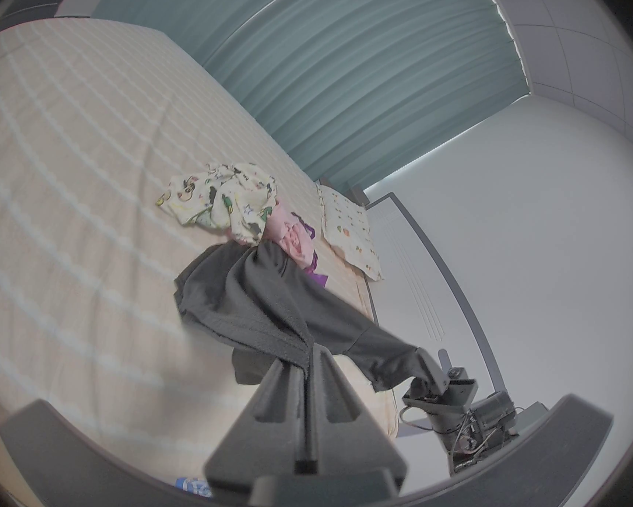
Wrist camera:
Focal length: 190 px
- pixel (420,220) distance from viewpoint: 114.3 cm
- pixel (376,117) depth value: 131.2 cm
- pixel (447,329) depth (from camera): 69.6 cm
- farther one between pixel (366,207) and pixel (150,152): Pixel (366,207)
